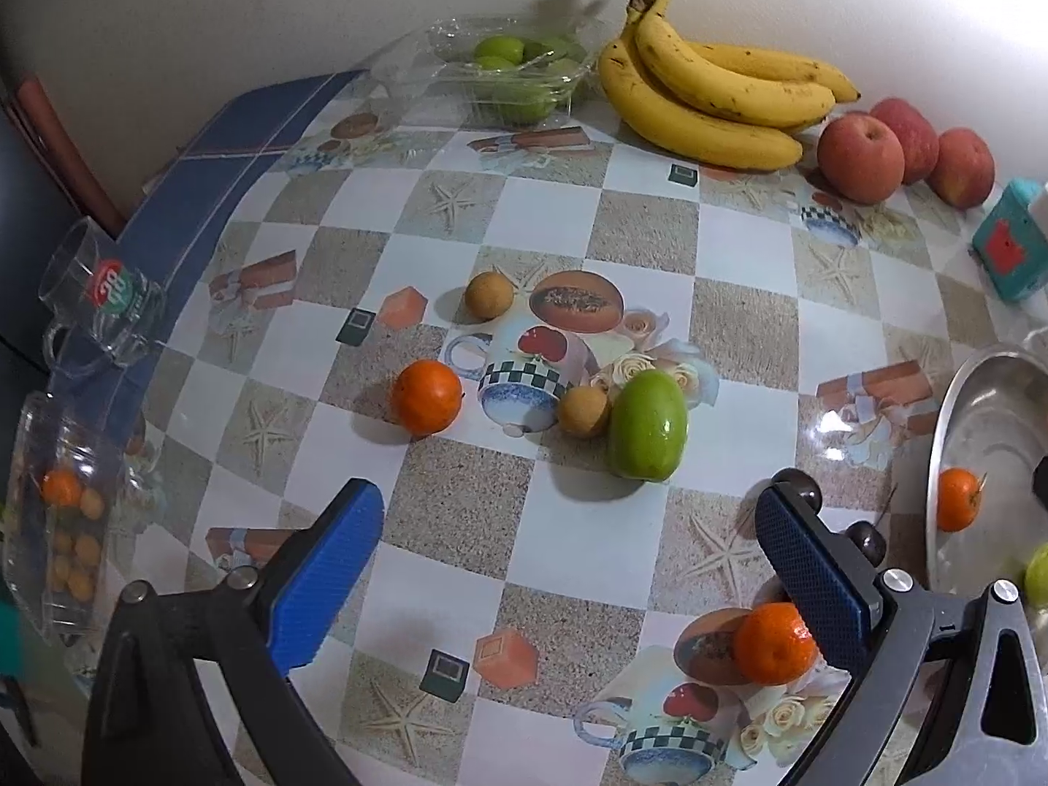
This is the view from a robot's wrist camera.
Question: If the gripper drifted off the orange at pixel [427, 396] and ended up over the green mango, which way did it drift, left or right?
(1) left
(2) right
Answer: (2) right

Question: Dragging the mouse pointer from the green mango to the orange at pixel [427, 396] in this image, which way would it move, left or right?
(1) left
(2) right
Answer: (1) left

